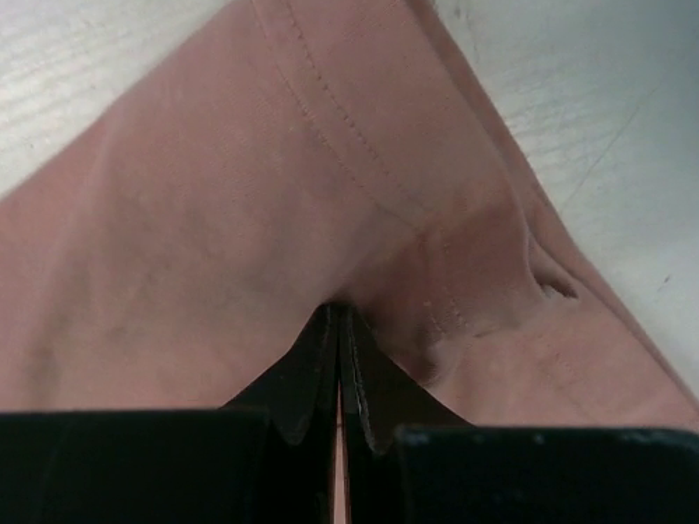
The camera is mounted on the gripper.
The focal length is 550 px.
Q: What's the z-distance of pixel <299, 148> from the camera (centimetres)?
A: 13.2 centimetres
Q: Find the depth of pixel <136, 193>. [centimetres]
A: 13.6 centimetres
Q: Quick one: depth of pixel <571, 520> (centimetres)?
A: 3.0 centimetres
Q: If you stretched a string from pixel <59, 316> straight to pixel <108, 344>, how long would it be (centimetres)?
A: 1.5 centimetres
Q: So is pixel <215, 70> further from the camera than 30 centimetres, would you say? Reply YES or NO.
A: NO
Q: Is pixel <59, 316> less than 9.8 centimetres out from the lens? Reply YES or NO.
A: NO
